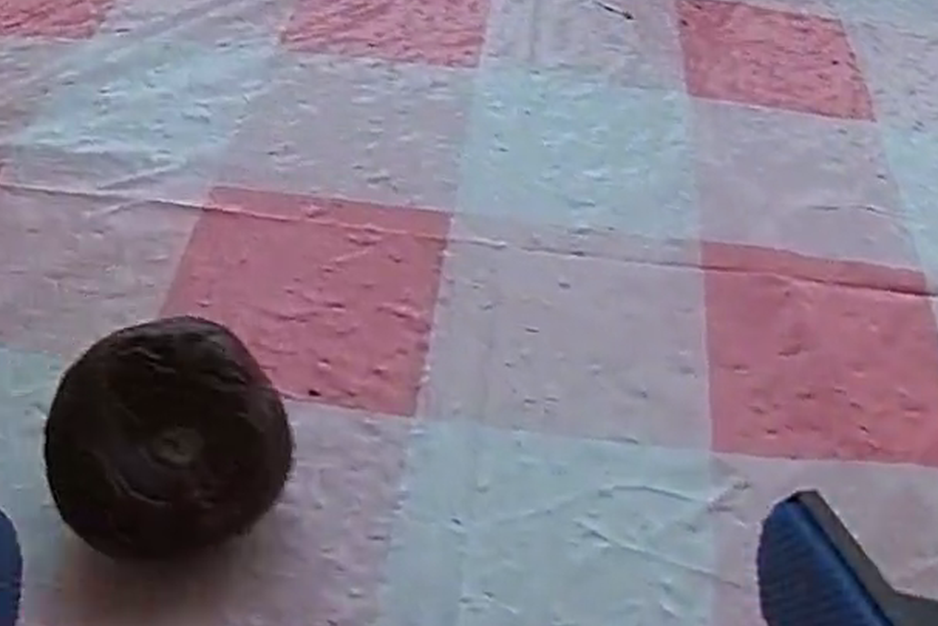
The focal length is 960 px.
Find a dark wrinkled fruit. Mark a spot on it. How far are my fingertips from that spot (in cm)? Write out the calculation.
Where the fingertips would meet: at (399, 513), depth ≈ 12.9 cm
Dark wrinkled fruit: at (167, 435), depth ≈ 14.7 cm
Forward = object depth - fingertip depth = 14.7 - 12.9 = 1.8 cm
Right of the fingertips ≈ -3.7 cm
Down from the fingertips ≈ -0.7 cm
Total distance = sqrt(forward^2 + right^2 + down^2) = sqrt(1.8^2 + (-3.7)^2 + (-0.7)^2) = 4.2 cm
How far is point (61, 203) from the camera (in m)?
0.221
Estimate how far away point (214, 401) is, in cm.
15.0
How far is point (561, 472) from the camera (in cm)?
17.0
